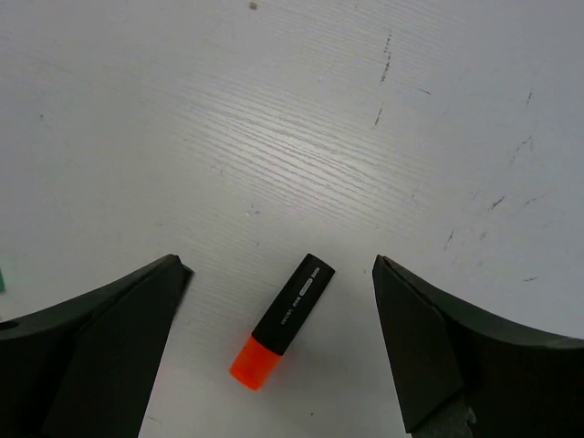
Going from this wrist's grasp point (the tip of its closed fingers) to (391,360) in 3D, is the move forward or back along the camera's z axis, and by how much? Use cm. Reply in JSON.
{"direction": "back", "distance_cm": 2.2}

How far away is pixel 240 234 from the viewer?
0.887 ft

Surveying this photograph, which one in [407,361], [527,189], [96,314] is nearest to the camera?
[96,314]

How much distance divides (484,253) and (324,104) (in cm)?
16.1

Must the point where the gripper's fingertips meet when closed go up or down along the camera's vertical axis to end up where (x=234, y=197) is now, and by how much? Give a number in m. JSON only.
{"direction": "up", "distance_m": 0.037}

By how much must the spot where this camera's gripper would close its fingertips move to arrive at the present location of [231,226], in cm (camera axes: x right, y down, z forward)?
(-4.0, -1.5, 12.1)

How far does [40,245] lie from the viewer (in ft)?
0.92

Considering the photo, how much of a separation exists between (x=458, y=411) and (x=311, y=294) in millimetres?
180

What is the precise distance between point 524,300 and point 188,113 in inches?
11.26

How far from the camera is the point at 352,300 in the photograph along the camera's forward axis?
26.5 centimetres

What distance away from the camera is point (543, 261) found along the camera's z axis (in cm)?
25.7

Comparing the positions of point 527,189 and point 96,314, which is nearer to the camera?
point 96,314

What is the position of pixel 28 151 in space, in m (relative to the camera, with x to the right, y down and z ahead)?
(-0.210, -0.058, 0.281)

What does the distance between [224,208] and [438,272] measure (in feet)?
0.54

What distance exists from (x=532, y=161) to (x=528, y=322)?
11.7 centimetres

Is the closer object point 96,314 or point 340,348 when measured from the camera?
point 96,314

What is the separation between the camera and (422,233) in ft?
0.86

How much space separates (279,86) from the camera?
26.9 cm

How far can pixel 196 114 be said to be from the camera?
0.27 m

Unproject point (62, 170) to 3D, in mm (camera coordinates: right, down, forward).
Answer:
(-181, -43, 279)

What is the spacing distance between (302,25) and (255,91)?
61mm

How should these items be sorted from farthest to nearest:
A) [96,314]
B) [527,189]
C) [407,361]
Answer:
1. [527,189]
2. [407,361]
3. [96,314]

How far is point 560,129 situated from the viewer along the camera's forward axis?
257 millimetres

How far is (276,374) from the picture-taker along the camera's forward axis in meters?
0.27

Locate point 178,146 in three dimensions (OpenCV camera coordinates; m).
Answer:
(-0.087, -0.060, 0.273)

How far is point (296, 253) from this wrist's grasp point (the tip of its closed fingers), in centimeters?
11.9
